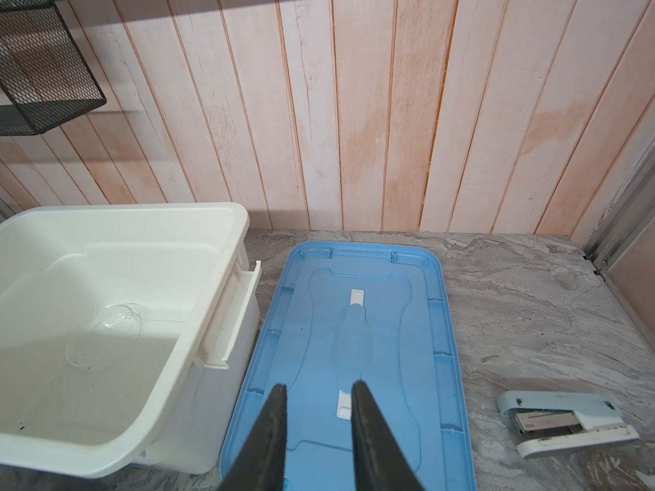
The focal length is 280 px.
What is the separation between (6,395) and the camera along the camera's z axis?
31.7 centimetres

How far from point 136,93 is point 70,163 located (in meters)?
0.233

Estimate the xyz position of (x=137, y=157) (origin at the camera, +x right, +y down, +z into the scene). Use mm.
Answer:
(-346, -150, 483)

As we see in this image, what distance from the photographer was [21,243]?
13.30 inches

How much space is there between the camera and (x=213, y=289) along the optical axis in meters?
0.224

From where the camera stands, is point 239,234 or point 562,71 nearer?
point 239,234

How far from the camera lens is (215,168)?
479 millimetres

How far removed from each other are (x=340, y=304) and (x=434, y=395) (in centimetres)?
15.5

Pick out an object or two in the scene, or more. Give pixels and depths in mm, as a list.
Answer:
- flat round dish [103, 337]: 399 mm
- stapler [565, 420]: 276 mm
- blue lid [353, 339]: 365 mm

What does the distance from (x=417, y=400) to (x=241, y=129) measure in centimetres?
42.8

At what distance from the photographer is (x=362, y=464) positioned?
7.0cm

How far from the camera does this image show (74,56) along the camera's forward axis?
1.273ft

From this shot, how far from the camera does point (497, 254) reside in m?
0.455

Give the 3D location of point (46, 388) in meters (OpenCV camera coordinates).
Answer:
(-0.374, 0.179, 0.353)

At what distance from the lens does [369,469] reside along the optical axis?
63 mm

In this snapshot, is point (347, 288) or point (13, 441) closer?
point (13, 441)

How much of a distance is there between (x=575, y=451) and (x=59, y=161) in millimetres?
858

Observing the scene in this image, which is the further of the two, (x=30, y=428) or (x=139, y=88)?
(x=139, y=88)
